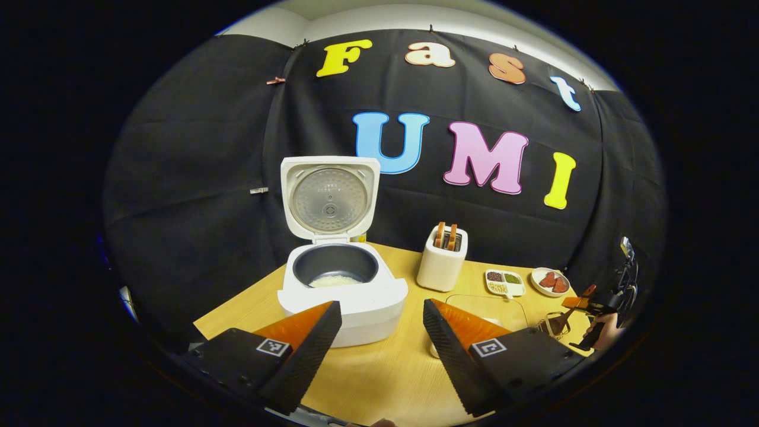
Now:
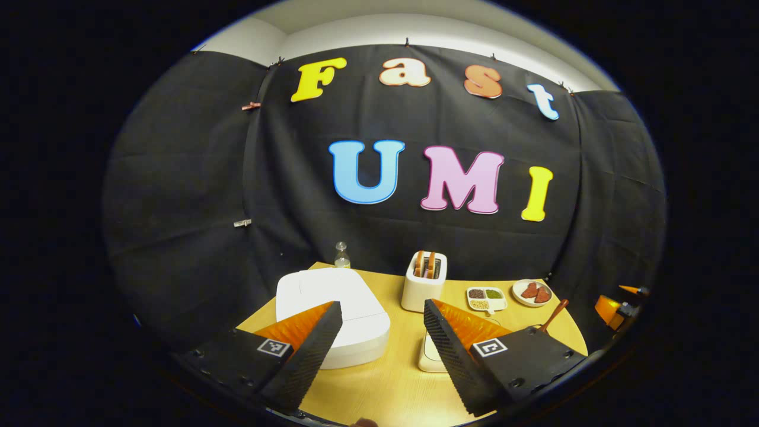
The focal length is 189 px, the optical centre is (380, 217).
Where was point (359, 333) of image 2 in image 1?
[369, 296]
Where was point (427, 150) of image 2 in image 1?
[452, 125]
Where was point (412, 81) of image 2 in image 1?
[437, 62]
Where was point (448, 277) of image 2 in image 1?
[468, 255]
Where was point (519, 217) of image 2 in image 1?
[541, 202]
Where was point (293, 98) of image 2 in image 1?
[318, 74]
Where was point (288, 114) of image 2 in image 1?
[313, 88]
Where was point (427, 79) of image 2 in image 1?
[452, 62]
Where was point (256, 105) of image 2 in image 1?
[281, 80]
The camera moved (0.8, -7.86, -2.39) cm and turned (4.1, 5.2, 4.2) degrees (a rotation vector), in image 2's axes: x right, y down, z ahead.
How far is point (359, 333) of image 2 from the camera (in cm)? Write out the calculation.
Match in image 1: (369, 296)
Lens distortion: too large to triangulate
Depth: about 28.0 cm
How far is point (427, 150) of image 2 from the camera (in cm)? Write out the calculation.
Match in image 1: (452, 125)
Lens distortion: too large to triangulate
Depth: about 71.3 cm
